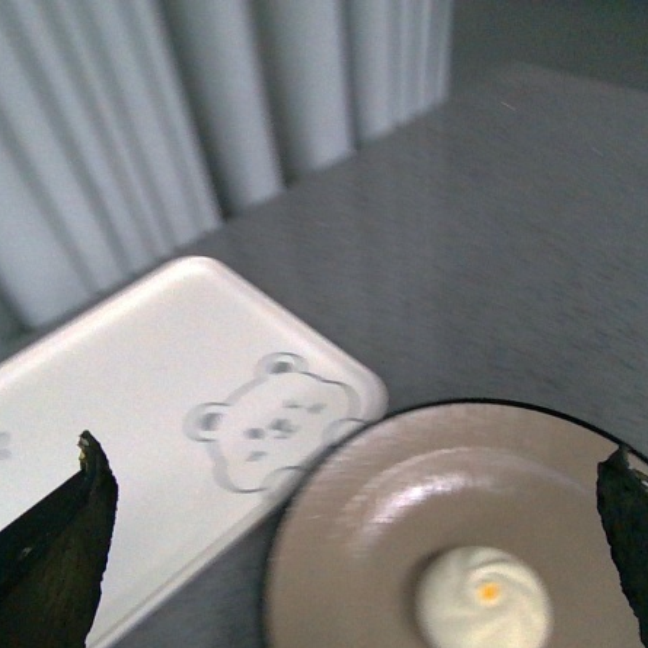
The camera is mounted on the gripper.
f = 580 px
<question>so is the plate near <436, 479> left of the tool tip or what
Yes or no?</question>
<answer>no</answer>
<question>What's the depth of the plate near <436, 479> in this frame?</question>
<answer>approximately 32.4cm</answer>
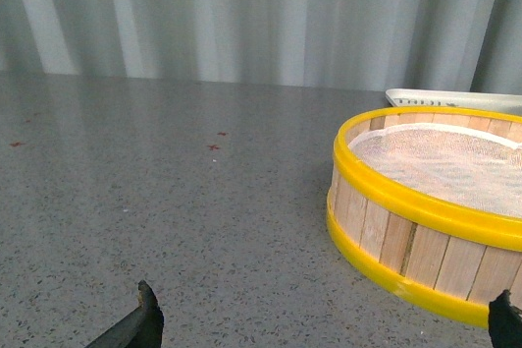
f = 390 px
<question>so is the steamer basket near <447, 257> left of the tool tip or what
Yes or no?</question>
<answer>no</answer>
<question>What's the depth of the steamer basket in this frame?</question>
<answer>approximately 20.5cm</answer>
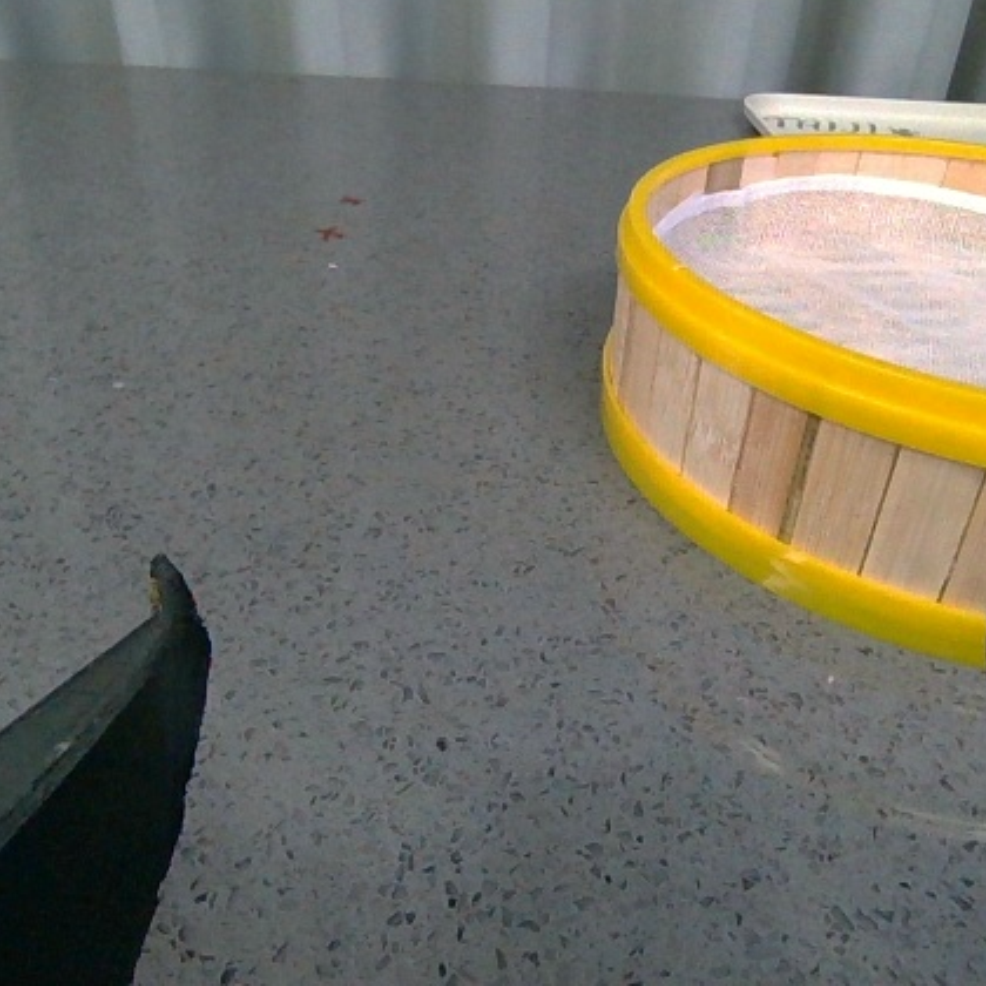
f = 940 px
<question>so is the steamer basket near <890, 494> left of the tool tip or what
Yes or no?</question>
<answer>no</answer>
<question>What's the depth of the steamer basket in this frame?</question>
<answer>approximately 20.4cm</answer>
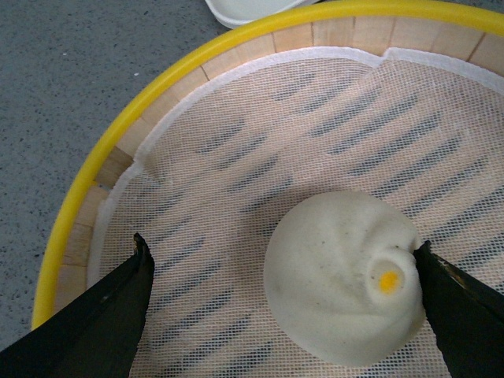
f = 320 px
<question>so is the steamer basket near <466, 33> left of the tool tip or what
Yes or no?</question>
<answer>no</answer>
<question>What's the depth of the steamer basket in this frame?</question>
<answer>approximately 11.8cm</answer>
